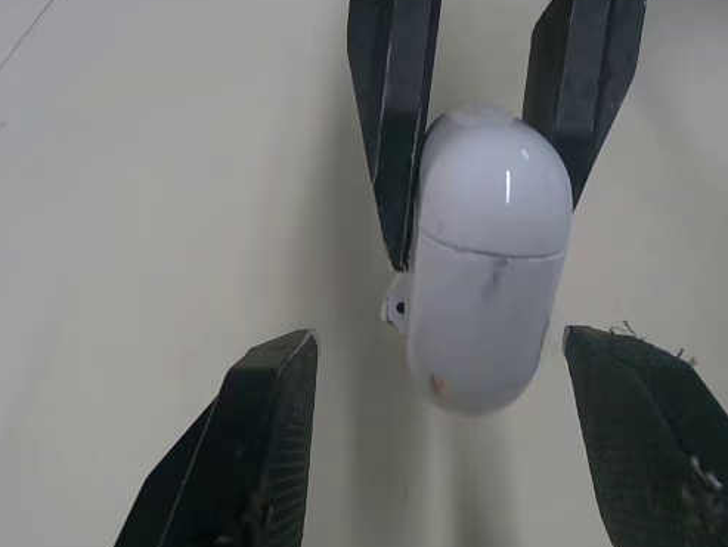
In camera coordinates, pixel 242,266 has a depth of 215 mm.
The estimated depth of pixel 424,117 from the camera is 94 mm.
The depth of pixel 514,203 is 75 mm.
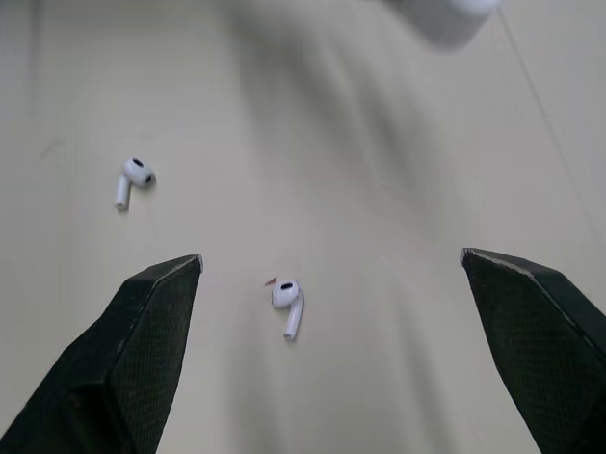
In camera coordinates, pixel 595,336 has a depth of 61 mm.
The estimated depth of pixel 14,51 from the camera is 238 mm.
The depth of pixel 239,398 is 186 mm.
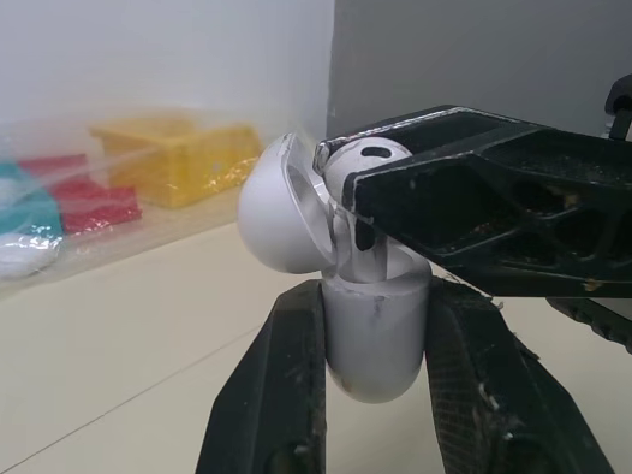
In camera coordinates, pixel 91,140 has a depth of 520 mm.
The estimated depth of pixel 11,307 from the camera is 331 mm.
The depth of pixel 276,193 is 75 mm.
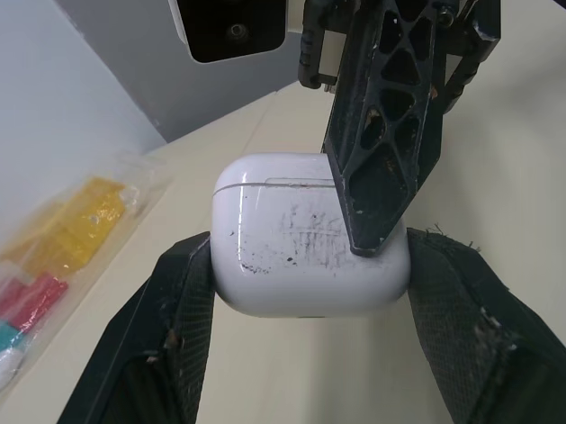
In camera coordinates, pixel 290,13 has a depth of 136 mm.
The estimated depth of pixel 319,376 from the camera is 181 mm.
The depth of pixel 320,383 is 177 mm.
